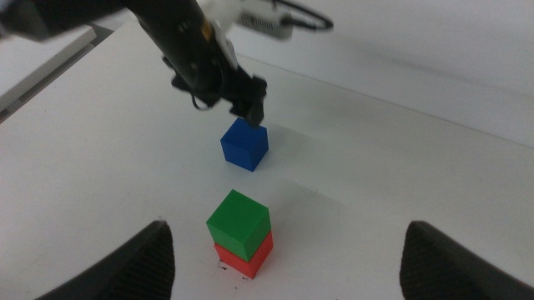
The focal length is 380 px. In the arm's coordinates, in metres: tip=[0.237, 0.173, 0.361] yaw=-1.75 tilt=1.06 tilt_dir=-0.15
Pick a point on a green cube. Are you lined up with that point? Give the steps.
Green cube: at (239, 218)
Going straight down, the gripper lands: below the picture
Offset right in the picture ≈ -0.050 m
Offset up in the picture ≈ 0.154 m
Picture right, in the arm's axes = (cos(yaw), sin(yaw)) = (cos(-1.75), sin(-1.75)) = (-0.178, -0.984)
Picture up, in the arm's axes = (-sin(yaw), cos(yaw)) = (0.984, -0.178)
Move = offset right × picture right + offset up × picture up = -0.050 × (-0.178, -0.984) + 0.154 × (0.984, -0.178) = (0.160, 0.022) m
Goal = tip + move = (0.237, 0.173) + (0.160, 0.022) = (0.397, 0.195) m
Distance to move = √(0.160² + 0.022²) = 0.162 m
Lined up (within 0.02 m)? 0.162 ≥ 0.02, so no
